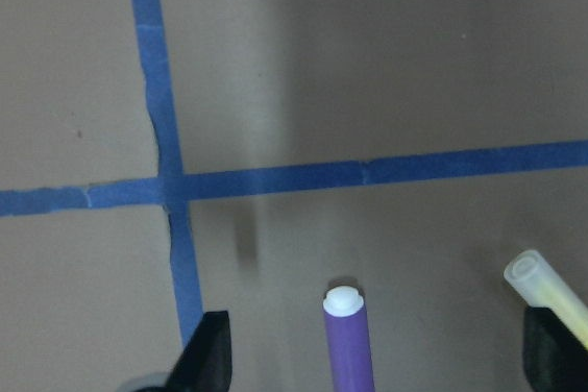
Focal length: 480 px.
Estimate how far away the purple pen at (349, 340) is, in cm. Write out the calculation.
Physical size ~ 1.6 cm
Endpoints: (328, 343), (369, 338)
Apparent size = sqrt((369 - 328)**2 + (343 - 338)**2) = 41 px
Distance = focal length * physical size / apparent size = 480 * 1.6 / 41 = 18.7 cm
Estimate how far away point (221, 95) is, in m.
0.174
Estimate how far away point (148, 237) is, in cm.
18.2
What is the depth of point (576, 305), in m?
0.180
